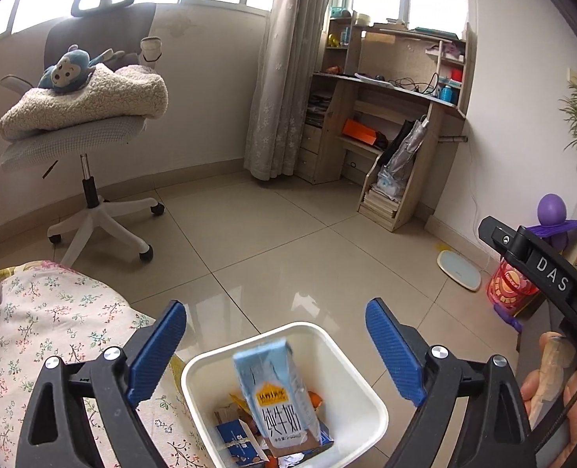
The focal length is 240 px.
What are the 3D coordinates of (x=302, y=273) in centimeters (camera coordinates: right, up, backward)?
(5.0, -14.0, -85.3)

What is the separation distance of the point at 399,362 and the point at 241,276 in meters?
0.75

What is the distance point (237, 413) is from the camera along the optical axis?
1.202 ft

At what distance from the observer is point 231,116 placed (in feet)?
4.27

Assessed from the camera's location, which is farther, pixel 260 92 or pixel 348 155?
pixel 348 155

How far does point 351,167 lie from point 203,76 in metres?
1.17

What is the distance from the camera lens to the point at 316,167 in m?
1.47

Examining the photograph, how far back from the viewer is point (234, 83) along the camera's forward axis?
119.3 cm

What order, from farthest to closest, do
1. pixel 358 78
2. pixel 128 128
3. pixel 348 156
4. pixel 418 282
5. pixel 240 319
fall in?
pixel 348 156 > pixel 358 78 > pixel 418 282 > pixel 240 319 > pixel 128 128

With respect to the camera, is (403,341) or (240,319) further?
(240,319)

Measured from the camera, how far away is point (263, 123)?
119.0cm

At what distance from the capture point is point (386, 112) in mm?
1261

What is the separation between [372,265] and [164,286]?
784mm

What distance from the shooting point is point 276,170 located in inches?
54.83

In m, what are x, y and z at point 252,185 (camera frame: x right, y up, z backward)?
(-0.209, 0.280, -1.376)

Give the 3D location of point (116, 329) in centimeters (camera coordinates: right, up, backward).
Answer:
(-26.1, -14.5, -27.9)

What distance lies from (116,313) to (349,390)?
0.39 metres

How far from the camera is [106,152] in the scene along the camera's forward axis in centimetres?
92.1

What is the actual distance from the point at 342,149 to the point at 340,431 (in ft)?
5.10

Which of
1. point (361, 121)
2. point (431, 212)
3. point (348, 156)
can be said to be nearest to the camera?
point (431, 212)

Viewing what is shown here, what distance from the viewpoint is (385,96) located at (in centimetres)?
124.9

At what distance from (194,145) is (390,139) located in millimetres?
1178

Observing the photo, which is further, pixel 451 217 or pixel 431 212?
pixel 431 212
